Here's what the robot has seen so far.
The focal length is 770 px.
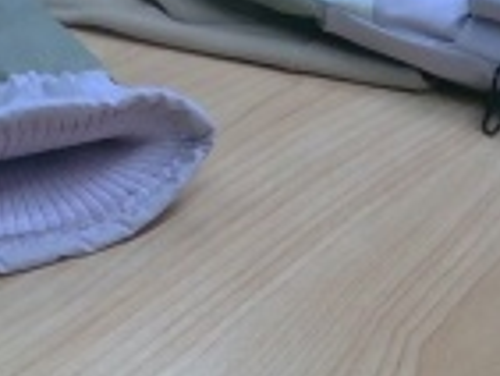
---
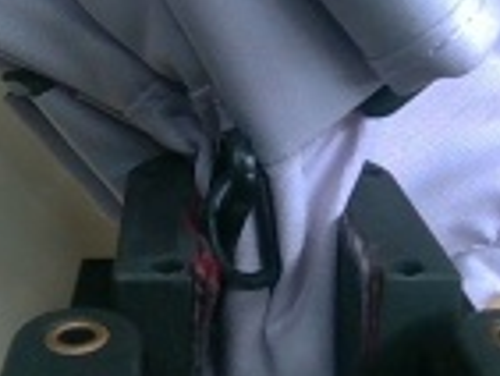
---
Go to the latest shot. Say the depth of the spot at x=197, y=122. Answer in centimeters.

It's roughly 9.5 cm from the lens.

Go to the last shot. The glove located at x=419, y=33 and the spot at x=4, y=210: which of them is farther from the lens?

The spot at x=4, y=210, it's more distant.

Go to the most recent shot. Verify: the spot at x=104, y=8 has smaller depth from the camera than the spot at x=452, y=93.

yep

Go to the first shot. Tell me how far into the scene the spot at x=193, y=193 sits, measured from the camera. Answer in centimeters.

25.8 cm, roughly.

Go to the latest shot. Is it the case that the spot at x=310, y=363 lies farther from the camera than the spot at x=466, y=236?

nope

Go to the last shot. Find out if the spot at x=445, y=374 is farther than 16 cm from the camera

nope

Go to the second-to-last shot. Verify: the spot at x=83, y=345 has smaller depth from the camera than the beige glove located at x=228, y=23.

yep

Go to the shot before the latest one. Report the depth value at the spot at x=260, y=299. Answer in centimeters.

I'd say 21.3 cm.

